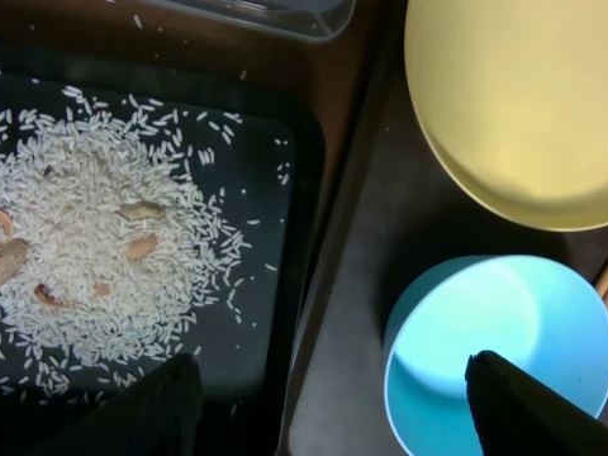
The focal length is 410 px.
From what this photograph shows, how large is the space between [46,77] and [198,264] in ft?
0.371

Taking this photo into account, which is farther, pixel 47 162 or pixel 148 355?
pixel 148 355

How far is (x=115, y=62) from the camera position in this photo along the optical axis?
201 mm

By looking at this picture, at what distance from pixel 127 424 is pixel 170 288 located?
15.2cm

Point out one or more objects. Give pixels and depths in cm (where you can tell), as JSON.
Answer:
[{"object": "blue bowl", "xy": [499, 342]}, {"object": "black tray", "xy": [253, 342], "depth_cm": 23.1}]

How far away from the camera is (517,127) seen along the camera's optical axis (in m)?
0.219

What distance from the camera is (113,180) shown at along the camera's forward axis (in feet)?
0.669

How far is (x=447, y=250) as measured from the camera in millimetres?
229

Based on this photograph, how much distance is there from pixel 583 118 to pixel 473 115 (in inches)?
2.61

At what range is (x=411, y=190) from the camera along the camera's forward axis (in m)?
0.221

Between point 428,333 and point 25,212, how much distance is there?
22.0 centimetres

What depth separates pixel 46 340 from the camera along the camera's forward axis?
0.726 ft

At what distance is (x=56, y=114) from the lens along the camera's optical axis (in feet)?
0.667

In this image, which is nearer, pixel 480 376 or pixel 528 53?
pixel 480 376

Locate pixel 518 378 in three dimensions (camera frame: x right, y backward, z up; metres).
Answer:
(0.043, -0.078, -0.030)

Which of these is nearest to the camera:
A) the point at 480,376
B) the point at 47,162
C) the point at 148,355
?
the point at 480,376

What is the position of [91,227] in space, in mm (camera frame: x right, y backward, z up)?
(-103, -208, 0)

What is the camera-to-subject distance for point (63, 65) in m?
0.200
